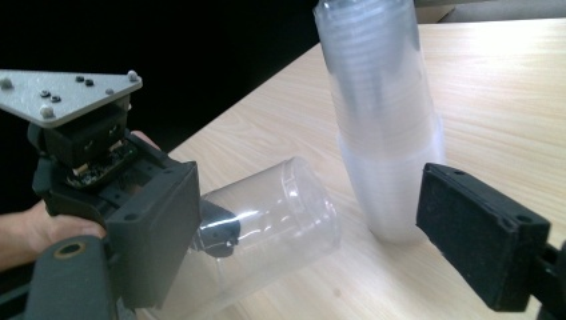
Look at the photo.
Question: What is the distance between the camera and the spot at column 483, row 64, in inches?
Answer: About 14.4 in from the camera.

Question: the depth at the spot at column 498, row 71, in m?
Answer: Its depth is about 0.344 m.

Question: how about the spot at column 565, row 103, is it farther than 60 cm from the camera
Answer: No.

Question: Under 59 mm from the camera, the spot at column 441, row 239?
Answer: No.

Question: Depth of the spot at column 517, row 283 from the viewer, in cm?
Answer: The depth is 6.7 cm.

